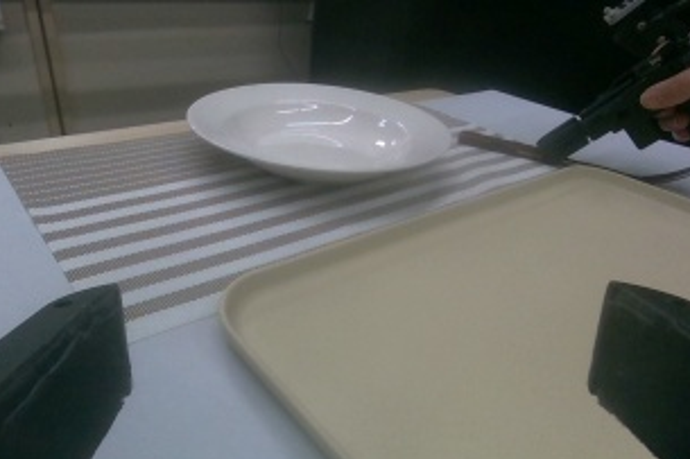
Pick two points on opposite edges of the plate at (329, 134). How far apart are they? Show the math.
True size: about 20.3 cm
Edge pixels: (187, 122), (451, 144)
Size in pixels = sqrt((451 - 187)^2 + (144 - 122)^2) = 265 px
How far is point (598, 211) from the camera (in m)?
0.38
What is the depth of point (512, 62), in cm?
98.3
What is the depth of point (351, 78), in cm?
140.4
